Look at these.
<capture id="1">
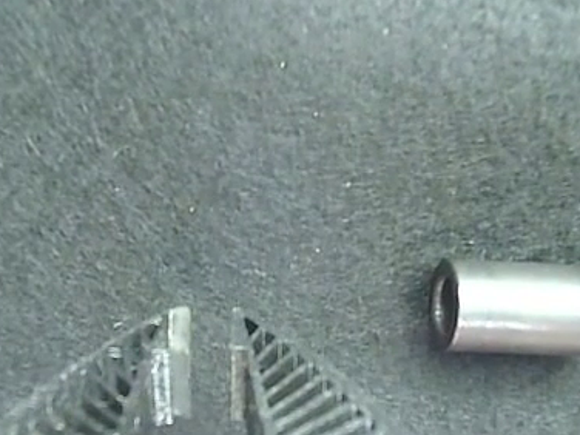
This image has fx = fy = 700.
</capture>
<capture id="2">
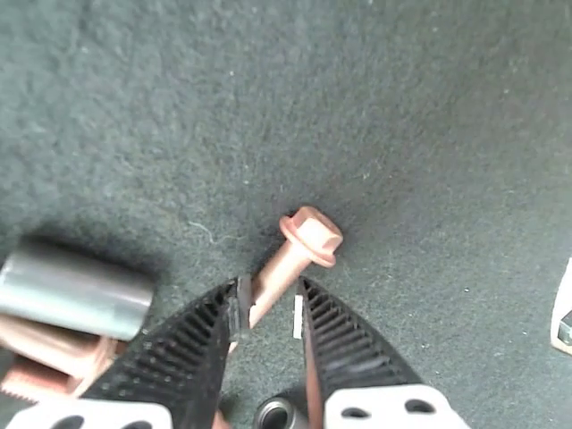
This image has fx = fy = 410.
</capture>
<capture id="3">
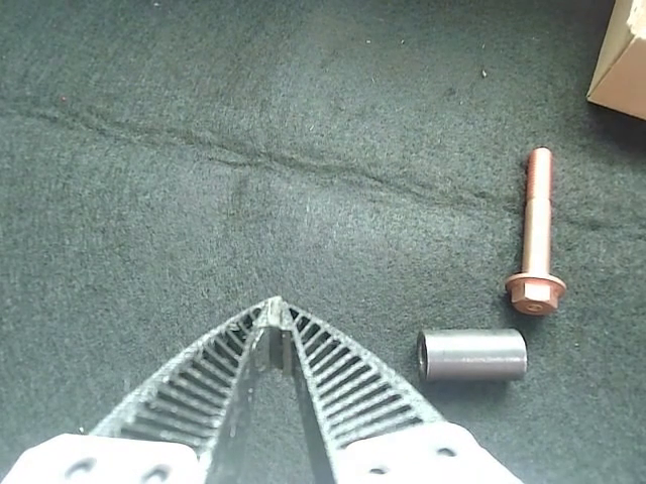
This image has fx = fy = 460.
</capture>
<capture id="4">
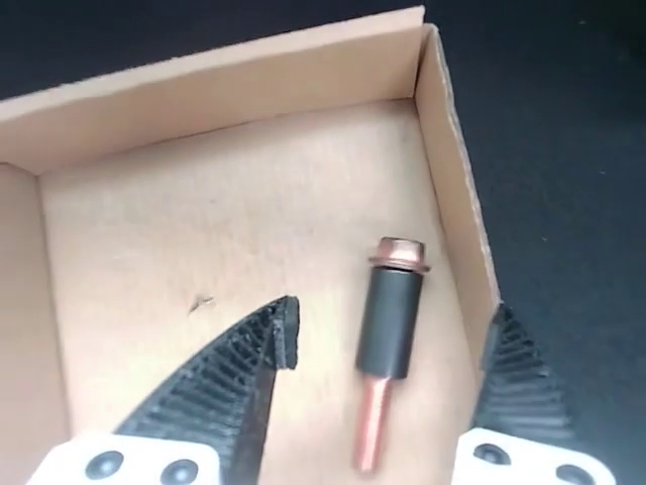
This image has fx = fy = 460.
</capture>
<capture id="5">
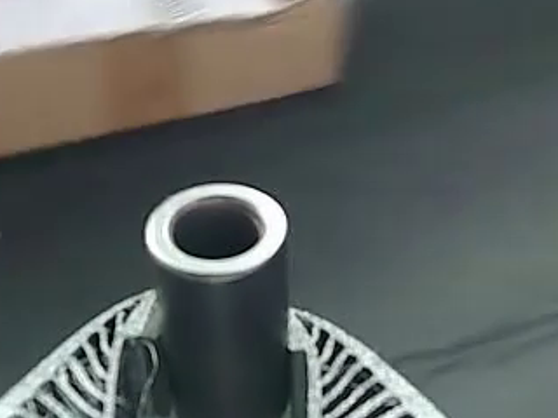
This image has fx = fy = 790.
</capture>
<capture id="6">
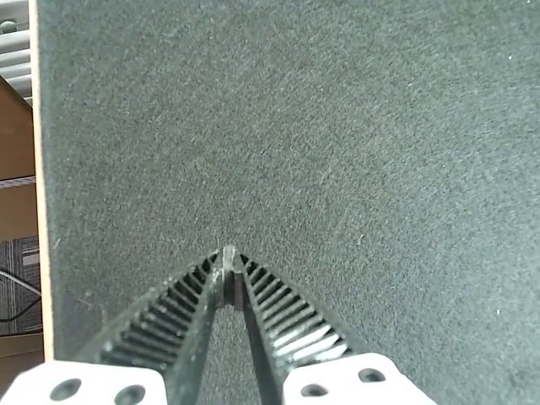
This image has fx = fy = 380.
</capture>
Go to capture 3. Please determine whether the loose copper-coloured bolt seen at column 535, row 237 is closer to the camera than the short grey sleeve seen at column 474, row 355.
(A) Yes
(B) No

B

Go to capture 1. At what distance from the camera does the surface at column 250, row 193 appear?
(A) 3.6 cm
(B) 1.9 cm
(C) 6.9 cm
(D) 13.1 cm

D

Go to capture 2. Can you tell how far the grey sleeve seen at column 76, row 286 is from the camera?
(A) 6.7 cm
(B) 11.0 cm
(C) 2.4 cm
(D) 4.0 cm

B

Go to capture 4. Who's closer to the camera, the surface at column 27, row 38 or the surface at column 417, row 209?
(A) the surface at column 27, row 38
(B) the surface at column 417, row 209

B

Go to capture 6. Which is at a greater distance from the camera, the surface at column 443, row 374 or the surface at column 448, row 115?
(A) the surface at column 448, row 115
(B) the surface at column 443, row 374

A

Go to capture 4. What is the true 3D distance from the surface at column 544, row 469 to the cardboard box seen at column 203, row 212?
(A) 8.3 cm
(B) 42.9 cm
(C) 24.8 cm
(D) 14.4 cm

D

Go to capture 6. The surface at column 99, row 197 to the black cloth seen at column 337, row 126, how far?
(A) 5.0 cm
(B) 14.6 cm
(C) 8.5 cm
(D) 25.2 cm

B

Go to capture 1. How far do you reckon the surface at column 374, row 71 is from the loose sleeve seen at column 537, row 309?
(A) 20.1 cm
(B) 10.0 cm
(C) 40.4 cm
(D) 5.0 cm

D

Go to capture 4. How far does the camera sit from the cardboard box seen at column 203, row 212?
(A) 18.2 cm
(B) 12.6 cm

A

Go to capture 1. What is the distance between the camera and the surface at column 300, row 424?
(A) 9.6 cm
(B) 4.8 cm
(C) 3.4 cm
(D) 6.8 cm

A

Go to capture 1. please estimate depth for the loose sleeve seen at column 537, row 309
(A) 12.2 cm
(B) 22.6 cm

A

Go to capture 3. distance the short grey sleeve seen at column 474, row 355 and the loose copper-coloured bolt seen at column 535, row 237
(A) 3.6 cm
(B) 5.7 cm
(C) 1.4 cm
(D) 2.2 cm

B

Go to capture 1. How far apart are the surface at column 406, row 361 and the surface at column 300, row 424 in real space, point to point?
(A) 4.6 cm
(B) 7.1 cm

A

